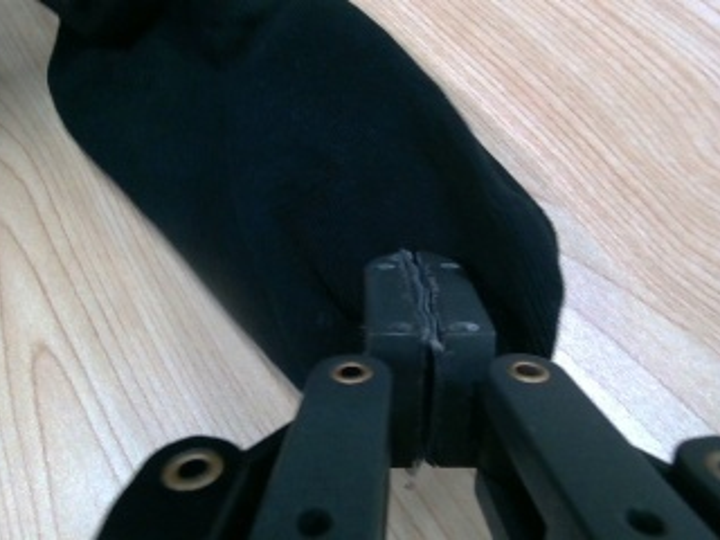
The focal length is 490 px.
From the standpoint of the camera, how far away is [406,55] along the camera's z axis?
13.8 cm

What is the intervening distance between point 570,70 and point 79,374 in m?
0.157

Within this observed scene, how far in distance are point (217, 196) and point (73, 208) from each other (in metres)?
0.055

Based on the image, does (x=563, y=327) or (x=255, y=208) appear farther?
(x=255, y=208)

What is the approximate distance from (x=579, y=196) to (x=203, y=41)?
12.8cm

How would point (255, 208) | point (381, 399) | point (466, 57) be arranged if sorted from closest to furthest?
point (381, 399) < point (255, 208) < point (466, 57)

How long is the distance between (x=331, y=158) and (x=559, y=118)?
63 millimetres

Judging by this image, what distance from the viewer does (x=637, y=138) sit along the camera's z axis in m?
0.124

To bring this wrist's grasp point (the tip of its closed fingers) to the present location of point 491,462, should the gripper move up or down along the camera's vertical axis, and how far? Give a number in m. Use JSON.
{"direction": "down", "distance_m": 0.021}

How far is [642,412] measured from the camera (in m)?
0.098

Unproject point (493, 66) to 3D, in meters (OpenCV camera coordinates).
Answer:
(0.040, -0.060, 0.143)

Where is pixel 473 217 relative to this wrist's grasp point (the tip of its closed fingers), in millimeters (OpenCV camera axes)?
(12, -17, -11)

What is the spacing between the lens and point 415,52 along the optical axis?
14.9 cm

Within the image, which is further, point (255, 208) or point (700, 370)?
point (255, 208)

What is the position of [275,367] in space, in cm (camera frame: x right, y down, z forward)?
(-1.8, 2.1, 10.6)

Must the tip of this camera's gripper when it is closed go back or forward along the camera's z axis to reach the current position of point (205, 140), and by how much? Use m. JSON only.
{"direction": "forward", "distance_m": 0.034}

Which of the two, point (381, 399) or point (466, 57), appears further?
point (466, 57)

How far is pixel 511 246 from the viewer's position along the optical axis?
95mm

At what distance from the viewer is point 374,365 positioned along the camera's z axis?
71 mm

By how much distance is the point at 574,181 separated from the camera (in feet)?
0.402

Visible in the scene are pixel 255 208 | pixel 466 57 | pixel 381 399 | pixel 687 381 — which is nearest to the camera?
pixel 381 399

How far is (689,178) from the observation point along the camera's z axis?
11.7cm

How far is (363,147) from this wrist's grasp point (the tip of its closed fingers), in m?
0.040

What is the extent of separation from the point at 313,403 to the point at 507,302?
0.047m

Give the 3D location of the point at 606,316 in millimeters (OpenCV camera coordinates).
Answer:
(55, 10, 108)

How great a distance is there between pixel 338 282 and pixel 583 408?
57mm

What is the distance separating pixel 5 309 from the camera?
0.141m
